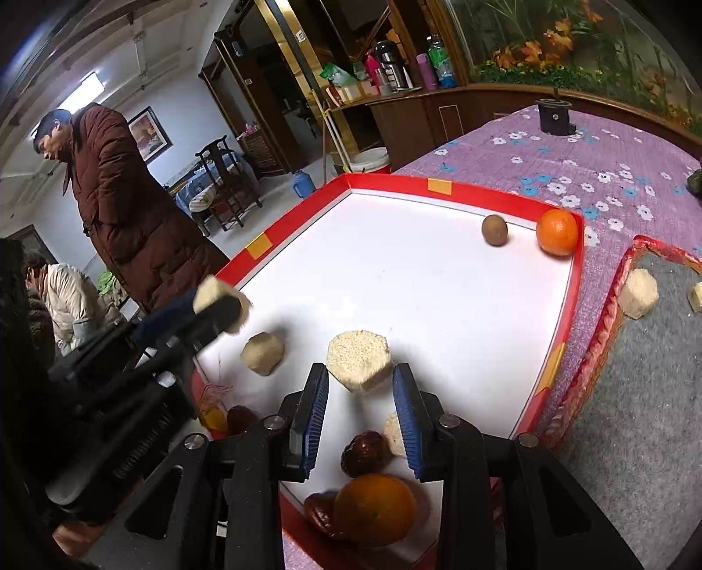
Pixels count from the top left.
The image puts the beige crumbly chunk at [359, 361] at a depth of 11.8 cm.
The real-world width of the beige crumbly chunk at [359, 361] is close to 3.0 cm.
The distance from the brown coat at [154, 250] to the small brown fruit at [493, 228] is 88.9 cm.
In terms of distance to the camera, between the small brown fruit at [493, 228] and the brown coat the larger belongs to the brown coat.
